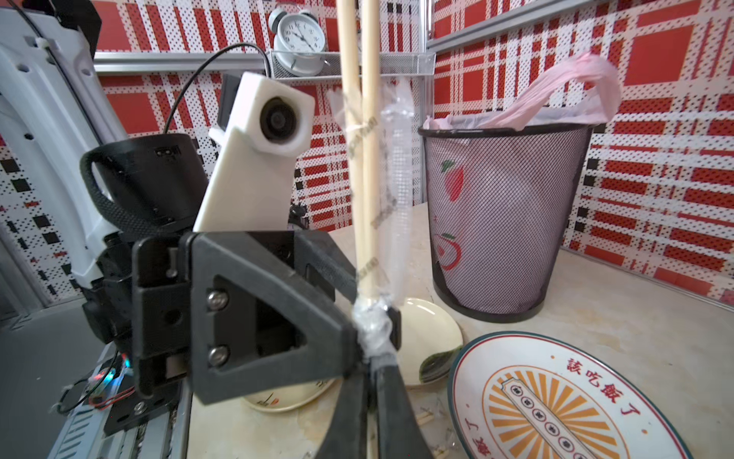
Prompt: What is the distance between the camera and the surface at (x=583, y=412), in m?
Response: about 0.27 metres

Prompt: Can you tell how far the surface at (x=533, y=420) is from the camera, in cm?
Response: about 27 centimetres

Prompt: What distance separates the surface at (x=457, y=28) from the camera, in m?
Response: about 0.72 metres

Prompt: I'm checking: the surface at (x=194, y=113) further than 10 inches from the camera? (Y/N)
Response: Y

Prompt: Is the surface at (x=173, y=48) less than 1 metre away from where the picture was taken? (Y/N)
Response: Y

